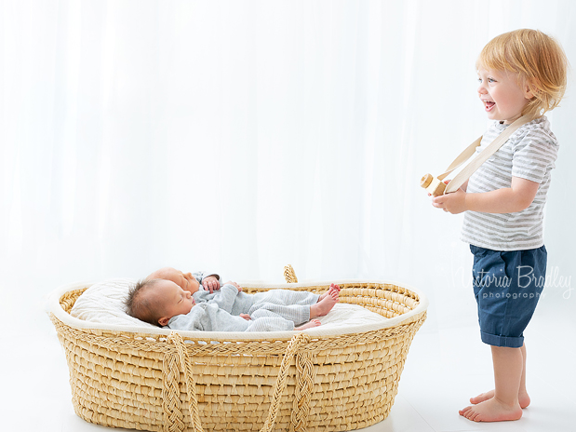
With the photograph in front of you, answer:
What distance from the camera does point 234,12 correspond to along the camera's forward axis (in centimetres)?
203

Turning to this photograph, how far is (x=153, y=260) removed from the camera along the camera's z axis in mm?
2078

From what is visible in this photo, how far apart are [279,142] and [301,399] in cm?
94

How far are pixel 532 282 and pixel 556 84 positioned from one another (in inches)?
15.8

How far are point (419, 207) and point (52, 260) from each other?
1099 mm

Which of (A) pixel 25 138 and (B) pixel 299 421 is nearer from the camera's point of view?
(B) pixel 299 421

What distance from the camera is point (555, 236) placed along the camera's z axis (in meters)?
2.45

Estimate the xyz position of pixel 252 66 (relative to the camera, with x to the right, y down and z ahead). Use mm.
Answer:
(-99, -422, 2053)

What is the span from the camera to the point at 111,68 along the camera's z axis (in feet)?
6.57

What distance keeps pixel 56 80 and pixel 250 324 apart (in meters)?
0.95

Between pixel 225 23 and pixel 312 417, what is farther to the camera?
pixel 225 23

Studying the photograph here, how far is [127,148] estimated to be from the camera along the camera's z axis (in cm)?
204

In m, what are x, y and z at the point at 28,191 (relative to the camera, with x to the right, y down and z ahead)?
(-0.71, -0.07, 2.01)

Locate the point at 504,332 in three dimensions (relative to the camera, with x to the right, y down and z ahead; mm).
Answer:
(448, 241, 1462)

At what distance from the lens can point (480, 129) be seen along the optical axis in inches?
88.2

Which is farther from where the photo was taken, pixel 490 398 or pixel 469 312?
pixel 469 312

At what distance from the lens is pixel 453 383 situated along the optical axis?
1721 millimetres

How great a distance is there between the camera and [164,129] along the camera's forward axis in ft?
6.72

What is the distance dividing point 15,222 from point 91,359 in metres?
0.78

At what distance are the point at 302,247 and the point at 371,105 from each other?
0.47 m

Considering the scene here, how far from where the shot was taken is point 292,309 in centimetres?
160
